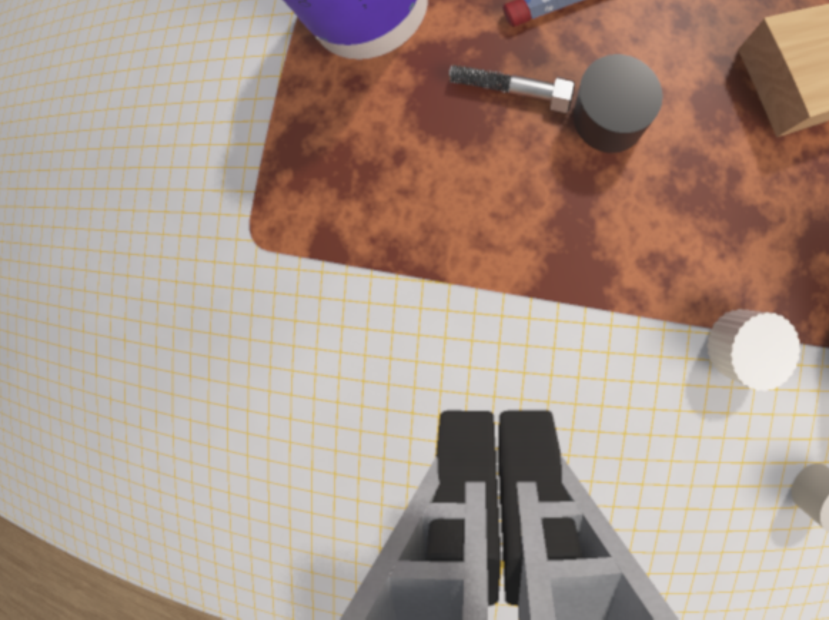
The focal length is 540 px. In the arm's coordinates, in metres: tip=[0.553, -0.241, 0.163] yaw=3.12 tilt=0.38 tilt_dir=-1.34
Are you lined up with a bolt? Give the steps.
Bolt: at (517, 86)
Spot straight below the gripper: (512, 361)
Gap right in the picture: about 0.002 m
Gap up in the picture: about 0.108 m
Picture right, in the arm's axes = (cos(yaw), sin(yaw)) = (cos(3.12), sin(3.12)) = (-1.000, 0.022)
Picture up, in the arm's axes = (-sin(yaw), cos(yaw)) = (-0.022, -1.000)
Move = gap right * picture right + gap up * picture up = 0.002 * (-1.000, 0.022) + 0.108 * (-0.022, -1.000) = (-0.004, -0.108) m
Goal = tip + move = (0.553, -0.241) + (-0.004, -0.108) = (0.549, -0.349) m
Length of the move = sqrt((-0.004)^2 + (-0.108)^2) = 0.108 m
Lined up (within 0.02 m)? 0.108 >= 0.02, so no
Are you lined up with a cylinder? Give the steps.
Cylinder: at (617, 103)
Spot straight below the gripper: (512, 361)
Gap right in the picture: about 0.037 m
Gap up in the picture: about 0.094 m
Picture right, in the arm's axes = (cos(yaw), sin(yaw)) = (cos(3.12), sin(3.12)) = (-1.000, 0.022)
Picture up, in the arm's axes = (-sin(yaw), cos(yaw)) = (-0.022, -1.000)
Move = gap right * picture right + gap up * picture up = 0.037 * (-1.000, 0.022) + 0.094 * (-0.022, -1.000) = (-0.039, -0.093) m
Goal = tip + move = (0.553, -0.241) + (-0.039, -0.093) = (0.514, -0.334) m
Length of the move = sqrt((-0.039)^2 + (-0.093)^2) = 0.101 m
Lined up (within 0.02 m)? 0.101 >= 0.02, so no
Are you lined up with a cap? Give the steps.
Cap: at (754, 348)
Spot straight below the gripper: (512, 361)
Gap right in the picture: about 0.088 m
Gap up in the picture: about 0.008 m
Picture right, in the arm's axes = (cos(yaw), sin(yaw)) = (cos(3.12), sin(3.12)) = (-1.000, 0.022)
Picture up, in the arm's axes = (-sin(yaw), cos(yaw)) = (-0.022, -1.000)
Move = gap right * picture right + gap up * picture up = 0.088 * (-1.000, 0.022) + 0.008 * (-0.022, -1.000) = (-0.088, -0.006) m
Goal = tip + move = (0.553, -0.241) + (-0.088, -0.006) = (0.465, -0.247) m
Length of the move = sqrt((-0.088)^2 + (-0.006)^2) = 0.088 m
Lined up (within 0.02 m)? 0.088 >= 0.02, so no
